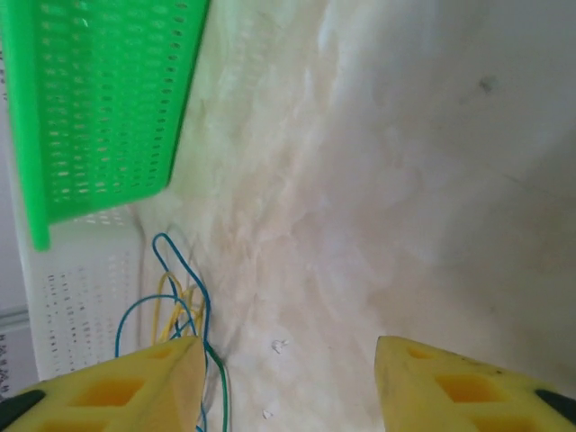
To group a napkin with the white basket at (81, 283), which side of the photo, left or right, should it be placed on? left
Swinging the camera left or right would put the white basket at (81, 283) farther from the centre of view. Which is it? right
